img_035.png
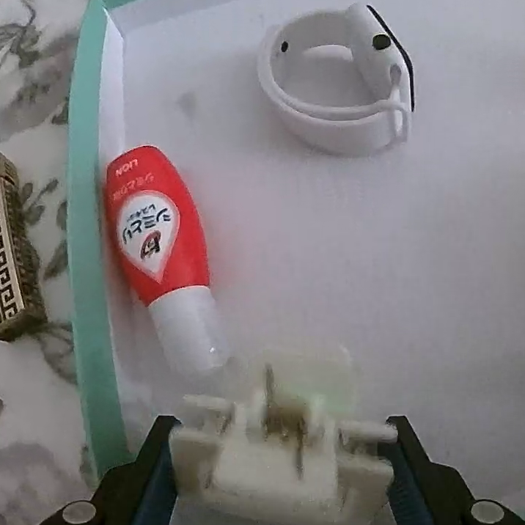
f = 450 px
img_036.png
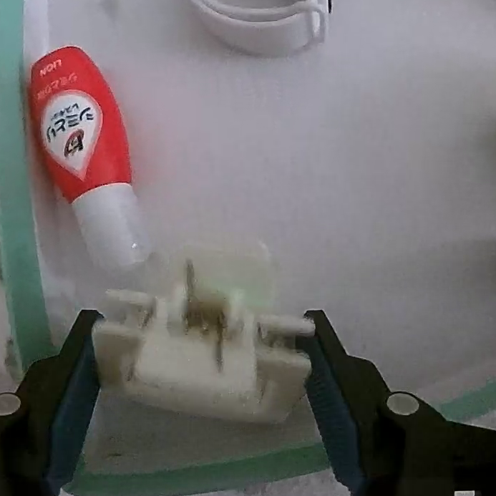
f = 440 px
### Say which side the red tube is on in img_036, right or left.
left

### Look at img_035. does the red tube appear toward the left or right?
left

